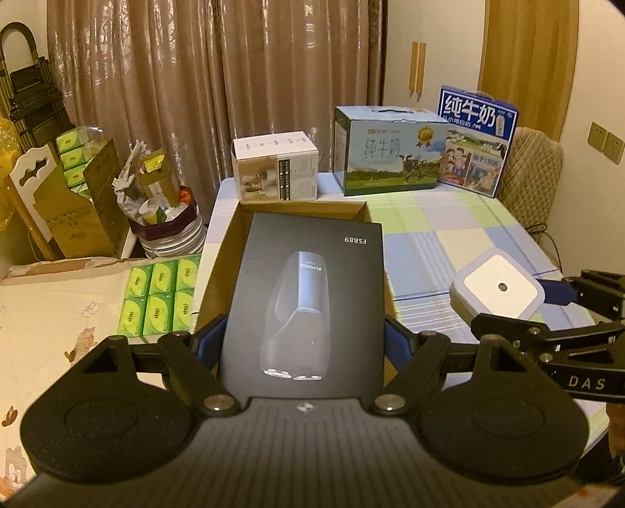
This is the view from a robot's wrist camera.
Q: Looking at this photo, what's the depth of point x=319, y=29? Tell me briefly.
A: The camera is 1164 millimetres from point x=319, y=29.
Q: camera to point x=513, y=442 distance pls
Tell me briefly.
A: Around 37 millimetres.
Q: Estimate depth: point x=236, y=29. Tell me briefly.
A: It's roughly 1117 millimetres from the lens.
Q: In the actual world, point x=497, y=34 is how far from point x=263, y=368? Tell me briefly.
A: Straight line: 986 millimetres.
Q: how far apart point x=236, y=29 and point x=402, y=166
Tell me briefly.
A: They're about 1134 millimetres apart.
